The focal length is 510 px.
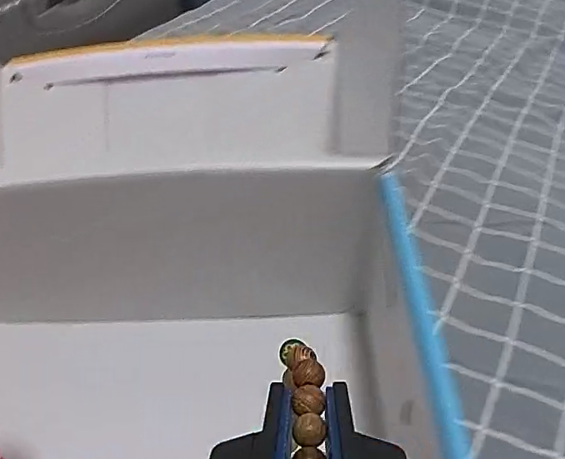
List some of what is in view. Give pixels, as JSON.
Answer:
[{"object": "brown wooden bead bracelet", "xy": [308, 441]}]

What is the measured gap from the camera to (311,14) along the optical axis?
0.776 metres

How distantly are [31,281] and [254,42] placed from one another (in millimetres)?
297

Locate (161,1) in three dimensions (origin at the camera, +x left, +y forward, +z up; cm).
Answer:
(21.9, 83.8, 41.0)

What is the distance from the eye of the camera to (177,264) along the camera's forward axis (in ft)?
0.992

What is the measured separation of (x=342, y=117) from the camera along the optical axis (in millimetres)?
457

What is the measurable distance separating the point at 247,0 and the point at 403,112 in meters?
0.436

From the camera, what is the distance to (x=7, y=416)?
0.281 meters

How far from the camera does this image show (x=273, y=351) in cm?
31.6

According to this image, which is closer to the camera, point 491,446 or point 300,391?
point 300,391

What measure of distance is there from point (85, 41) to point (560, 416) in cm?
78.6

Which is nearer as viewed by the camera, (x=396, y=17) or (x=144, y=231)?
(x=396, y=17)

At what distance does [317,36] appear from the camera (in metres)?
0.475

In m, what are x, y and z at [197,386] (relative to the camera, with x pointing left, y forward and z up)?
(0.052, 0.298, -0.095)

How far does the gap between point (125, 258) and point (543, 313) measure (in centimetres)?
28.2

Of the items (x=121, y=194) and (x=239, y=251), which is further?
(x=239, y=251)

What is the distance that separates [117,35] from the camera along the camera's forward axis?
786 millimetres

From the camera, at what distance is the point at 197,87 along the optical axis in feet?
1.545
